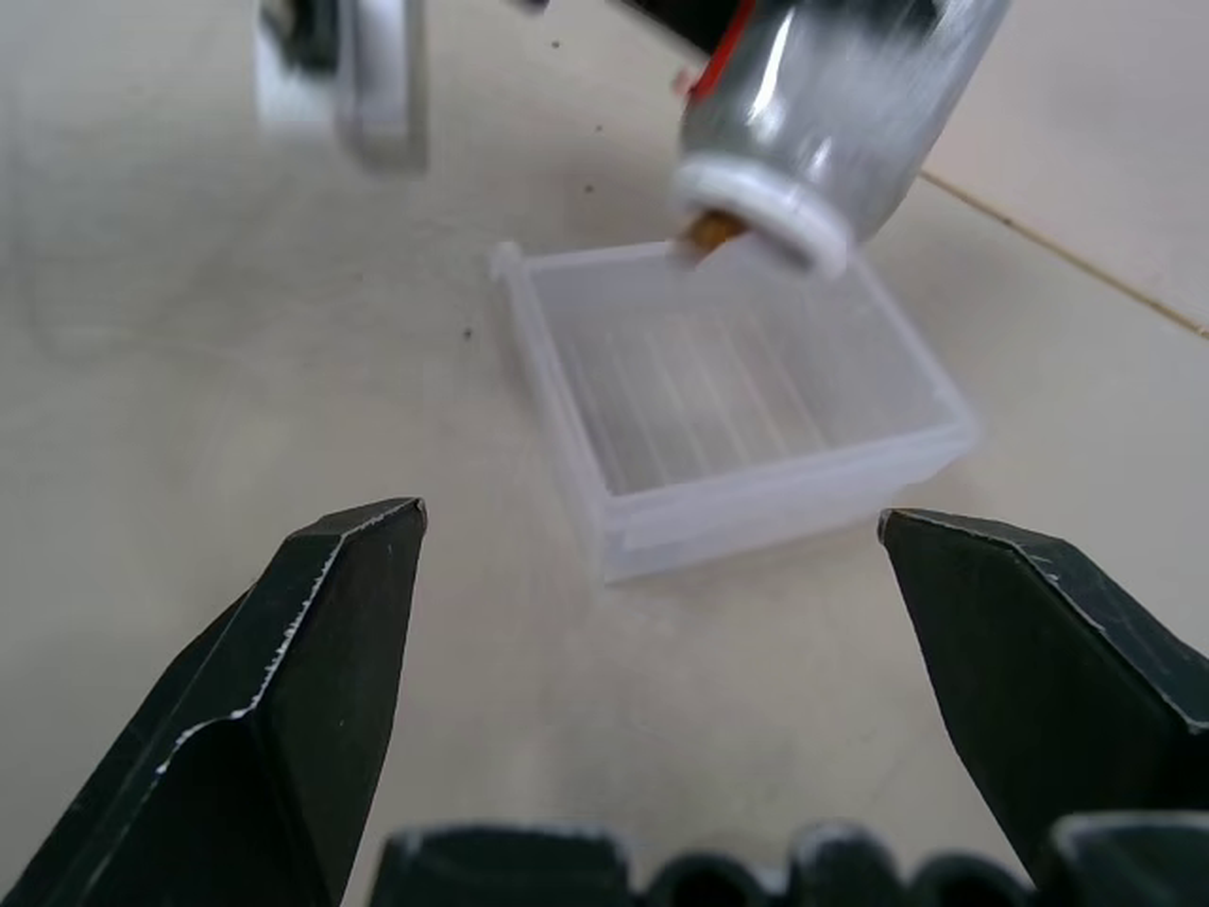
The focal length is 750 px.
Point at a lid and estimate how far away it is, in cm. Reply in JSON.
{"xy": [775, 203], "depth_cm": 13.8}
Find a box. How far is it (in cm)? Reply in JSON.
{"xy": [732, 405], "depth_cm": 23.5}
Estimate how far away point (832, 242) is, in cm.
14.1
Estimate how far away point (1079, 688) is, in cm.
6.6
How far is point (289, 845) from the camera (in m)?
0.064
